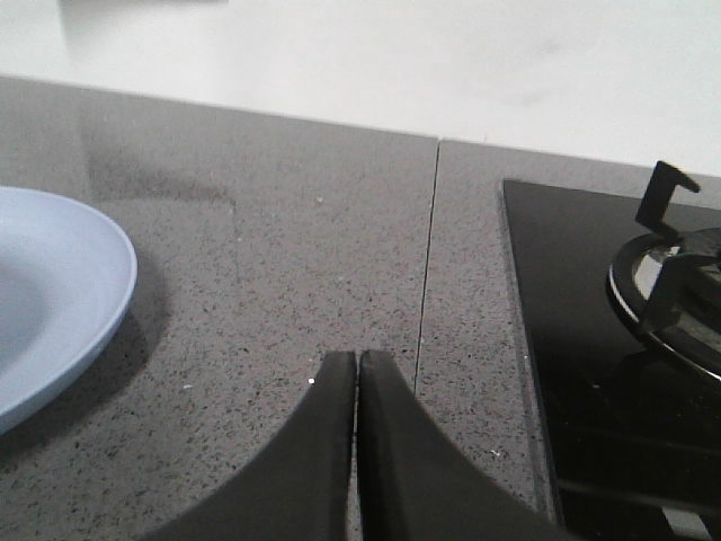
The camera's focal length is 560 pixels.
i need the depth for the point at (394, 263)
1: 12.5 cm
2: 36.5 cm
3: 21.3 cm
2
Does the point at (294, 342) sit beyond the 10 cm mark from the camera?
1: Yes
2: No
1
Please tell me the depth of the point at (444, 371) as seen from the camera.
1: 16.5 cm
2: 27.8 cm
2
What is the true 3D distance from the point at (444, 371) to the point at (294, 342)?
1: 76.8 cm
2: 7.7 cm
3: 35.7 cm
4: 16.6 cm
2
Depth check: which is nearer the camera, the point at (212, 507) or the point at (82, 298)?
1: the point at (82, 298)
2: the point at (212, 507)
2
Can you tell if the point at (309, 131) is closer to the camera than the point at (243, 446)?
1: No
2: Yes
1
Give an estimate of the distance between the point at (309, 131) and the point at (394, 263).
1: 26.2 cm
2: 14.5 cm
3: 8.1 cm
1
